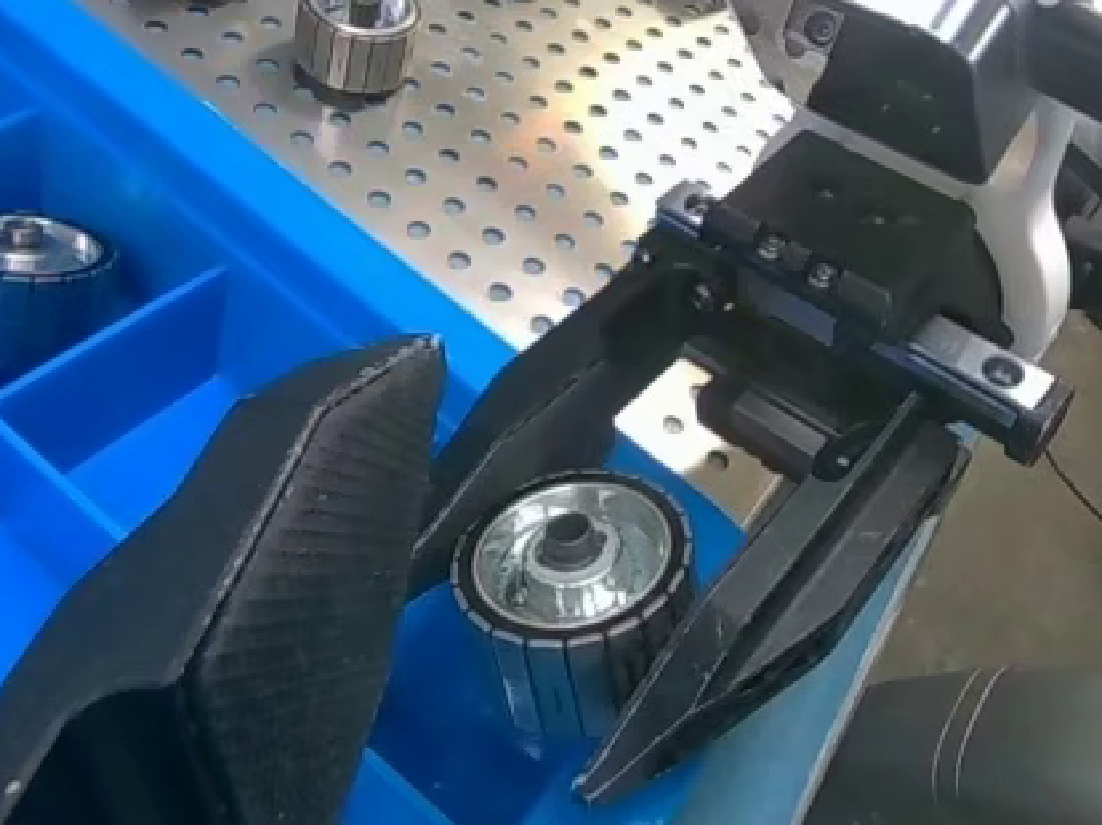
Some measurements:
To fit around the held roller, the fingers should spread 3.2 centimetres.
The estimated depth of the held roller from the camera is 14.7 centimetres.
